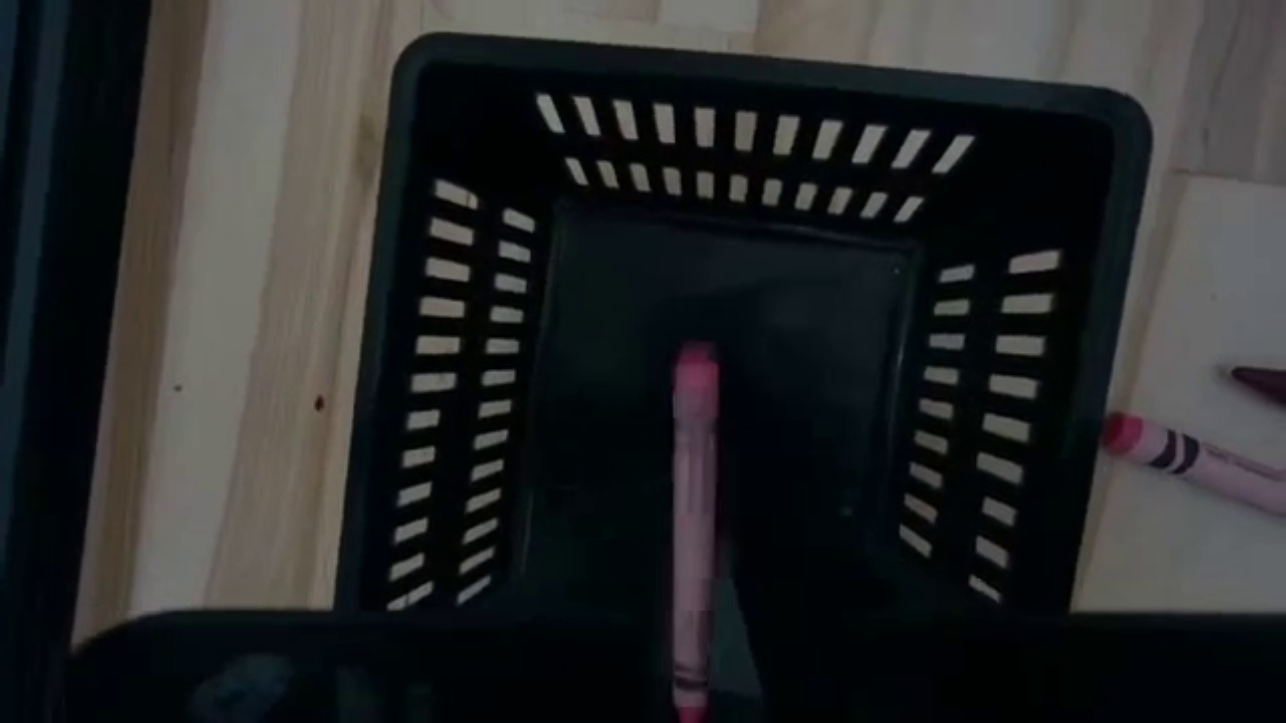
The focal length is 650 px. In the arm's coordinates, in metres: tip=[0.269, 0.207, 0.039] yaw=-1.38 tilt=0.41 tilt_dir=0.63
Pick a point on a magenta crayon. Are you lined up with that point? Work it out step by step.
Magenta crayon: pixel (1140, 440)
Where the gripper would land: (721, 458)
Offset right in the picture ≈ 0.087 m
Offset up in the picture ≈ 0.004 m
Picture right, in the arm's axes = (cos(yaw), sin(yaw)) = (cos(-1.38), sin(-1.38)) = (0.190, -0.982)
Picture up, in the arm's axes = (-sin(yaw), cos(yaw)) = (0.982, 0.190)
Move = offset right * picture right + offset up * picture up = 0.087 * (0.190, -0.982) + 0.004 * (0.982, 0.190) = (0.020, -0.085) m
Goal = tip + move = (0.269, 0.207) + (0.020, -0.085) = (0.289, 0.122) m
Length of the move = sqrt(0.020^2 + (-0.085)^2) = 0.087 m
Lined up (within 0.02 m)? 0.087 >= 0.02, so no
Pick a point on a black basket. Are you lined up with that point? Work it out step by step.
Black basket: pixel (859, 221)
Where the gripper would land: (721, 458)
Offset right in the picture ≈ 0.029 m
Offset up in the picture ≈ 0.050 m
Picture right, in the arm's axes = (cos(yaw), sin(yaw)) = (cos(-1.38), sin(-1.38)) = (0.190, -0.982)
Picture up, in the arm's axes = (-sin(yaw), cos(yaw)) = (0.982, 0.190)
Move = offset right * picture right + offset up * picture up = 0.029 * (0.190, -0.982) + 0.050 * (0.982, 0.190) = (0.055, -0.019) m
Goal = tip + move = (0.269, 0.207) + (0.055, -0.019) = (0.324, 0.188) m
Length of the move = sqrt(0.055^2 + (-0.019)^2) = 0.058 m
Lined up (within 0.02 m)? 0.058 >= 0.02, so no
